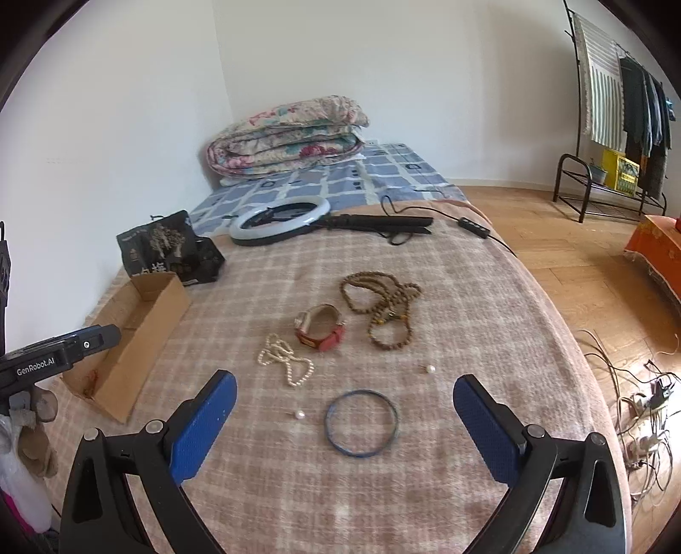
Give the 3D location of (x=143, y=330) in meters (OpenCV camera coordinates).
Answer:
(-0.278, 0.047, 0.287)

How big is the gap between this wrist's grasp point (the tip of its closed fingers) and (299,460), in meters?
0.142

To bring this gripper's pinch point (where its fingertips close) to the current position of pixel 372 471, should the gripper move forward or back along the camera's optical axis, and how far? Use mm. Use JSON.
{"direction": "forward", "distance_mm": 60}

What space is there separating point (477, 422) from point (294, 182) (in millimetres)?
992

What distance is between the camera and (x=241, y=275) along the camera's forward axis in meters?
0.447

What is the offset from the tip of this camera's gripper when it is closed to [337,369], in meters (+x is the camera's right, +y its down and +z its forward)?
(-0.006, 0.042, 0.146)

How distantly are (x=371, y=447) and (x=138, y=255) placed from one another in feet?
1.783

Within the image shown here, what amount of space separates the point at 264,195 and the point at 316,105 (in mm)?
474

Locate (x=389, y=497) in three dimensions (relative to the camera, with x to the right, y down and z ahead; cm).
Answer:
(3.9, 16.7, 16.8)

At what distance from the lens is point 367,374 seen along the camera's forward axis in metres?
0.265

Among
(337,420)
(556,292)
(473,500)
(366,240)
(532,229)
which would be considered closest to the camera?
(473,500)

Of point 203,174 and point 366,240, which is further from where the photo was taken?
point 203,174

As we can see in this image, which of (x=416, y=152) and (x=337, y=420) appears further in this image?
(x=416, y=152)

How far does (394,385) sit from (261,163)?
3.696 feet

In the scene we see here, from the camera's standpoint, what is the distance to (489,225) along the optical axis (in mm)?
496

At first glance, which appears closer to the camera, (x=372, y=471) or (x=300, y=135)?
(x=372, y=471)

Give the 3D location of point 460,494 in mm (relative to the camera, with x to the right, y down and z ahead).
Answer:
(98, 165, 155)

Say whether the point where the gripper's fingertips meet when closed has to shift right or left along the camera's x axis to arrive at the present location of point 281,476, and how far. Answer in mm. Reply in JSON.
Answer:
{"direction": "left", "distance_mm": 56}

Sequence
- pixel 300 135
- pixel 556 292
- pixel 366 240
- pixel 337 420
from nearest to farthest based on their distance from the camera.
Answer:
1. pixel 337 420
2. pixel 366 240
3. pixel 556 292
4. pixel 300 135

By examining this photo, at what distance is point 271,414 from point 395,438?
0.411 feet

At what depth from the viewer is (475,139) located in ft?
4.349

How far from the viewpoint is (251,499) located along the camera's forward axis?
0.572 feet

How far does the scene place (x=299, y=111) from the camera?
89.1cm

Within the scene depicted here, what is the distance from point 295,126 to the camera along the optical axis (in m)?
0.929

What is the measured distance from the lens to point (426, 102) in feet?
3.963

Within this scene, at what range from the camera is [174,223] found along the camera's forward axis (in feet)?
1.247

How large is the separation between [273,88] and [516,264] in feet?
5.201
